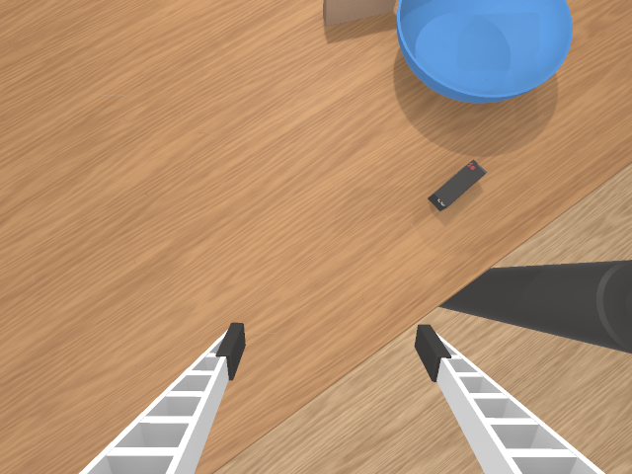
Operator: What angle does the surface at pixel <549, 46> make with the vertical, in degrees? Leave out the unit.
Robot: 33
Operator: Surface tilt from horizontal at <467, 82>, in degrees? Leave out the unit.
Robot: 0
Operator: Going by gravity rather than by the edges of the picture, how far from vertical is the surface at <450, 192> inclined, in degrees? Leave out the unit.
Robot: 90
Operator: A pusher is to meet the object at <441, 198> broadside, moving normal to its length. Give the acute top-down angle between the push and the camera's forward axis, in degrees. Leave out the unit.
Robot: 40
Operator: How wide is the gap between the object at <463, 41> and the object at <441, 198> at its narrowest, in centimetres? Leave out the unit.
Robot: 5.5
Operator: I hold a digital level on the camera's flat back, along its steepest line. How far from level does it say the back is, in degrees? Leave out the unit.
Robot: 9
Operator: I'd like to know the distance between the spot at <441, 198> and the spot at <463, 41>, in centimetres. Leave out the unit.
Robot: 19.8
